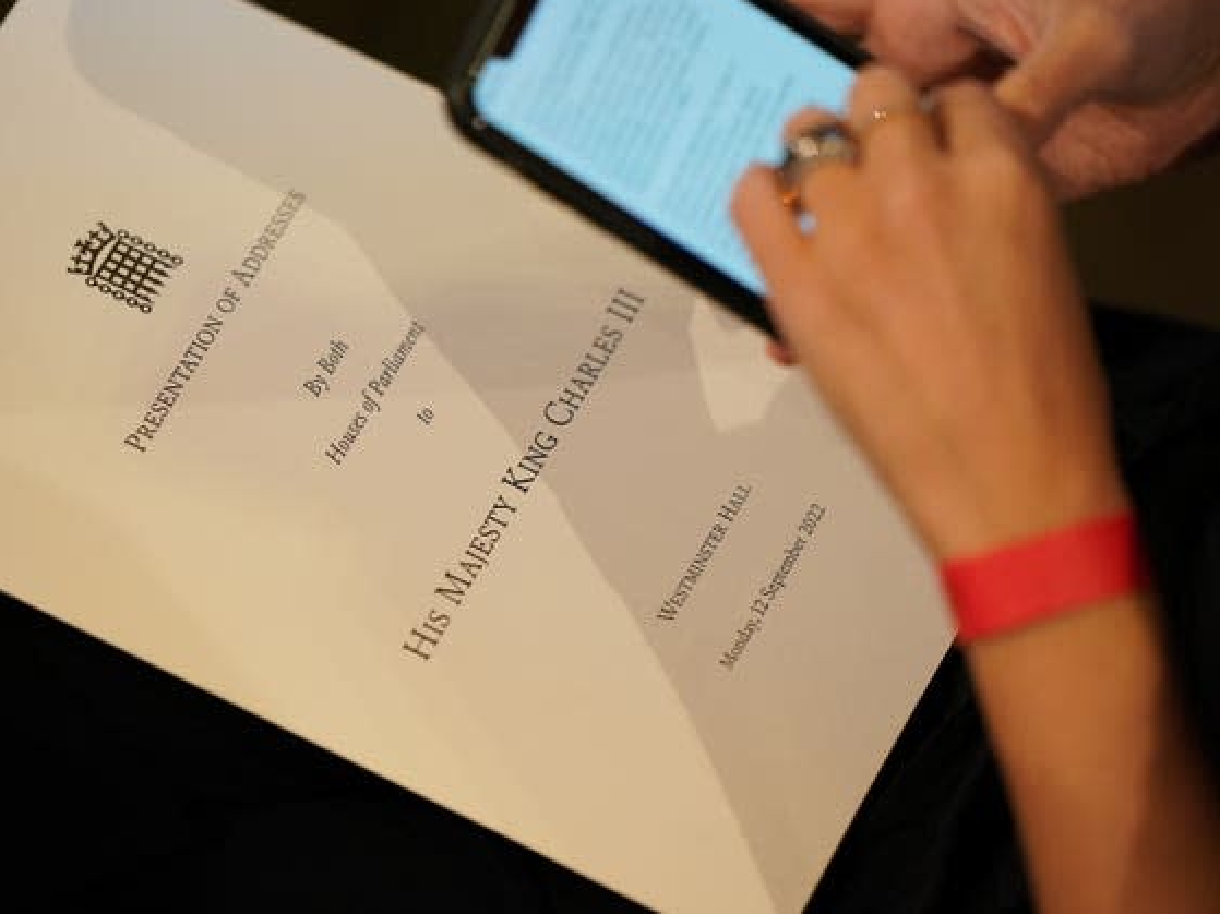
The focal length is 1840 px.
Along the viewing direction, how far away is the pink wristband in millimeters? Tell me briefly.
The depth of the pink wristband is 514 mm.
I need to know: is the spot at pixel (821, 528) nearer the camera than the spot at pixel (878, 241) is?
no
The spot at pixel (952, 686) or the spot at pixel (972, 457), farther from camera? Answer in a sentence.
In this photo, of the spot at pixel (952, 686) and the spot at pixel (972, 457), the more distant one is the spot at pixel (952, 686).
